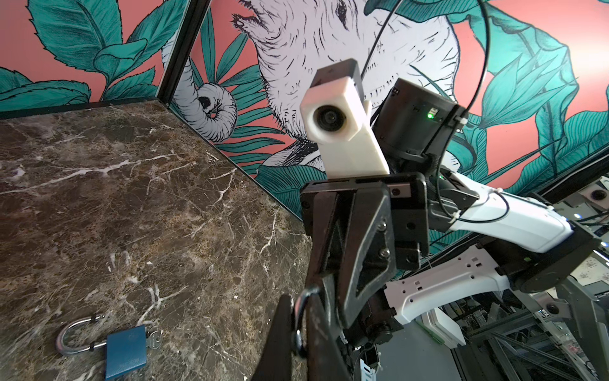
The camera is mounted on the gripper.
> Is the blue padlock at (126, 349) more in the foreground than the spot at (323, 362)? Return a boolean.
False
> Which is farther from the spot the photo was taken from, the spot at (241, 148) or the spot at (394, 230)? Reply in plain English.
Of the spot at (241, 148) and the spot at (394, 230), the one sitting further away is the spot at (241, 148).
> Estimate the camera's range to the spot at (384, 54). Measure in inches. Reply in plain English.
The estimated depth of the spot at (384, 54) from the camera is 20.9 inches.
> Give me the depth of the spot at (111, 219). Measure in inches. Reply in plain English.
The spot at (111, 219) is at a depth of 14.0 inches.
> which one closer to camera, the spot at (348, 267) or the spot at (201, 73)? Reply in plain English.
Between the spot at (348, 267) and the spot at (201, 73), the one closer to the camera is the spot at (348, 267).
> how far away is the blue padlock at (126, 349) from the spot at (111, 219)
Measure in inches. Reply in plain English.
A straight line from the spot at (111, 219) to the blue padlock at (126, 349) would be 7.6 inches long.
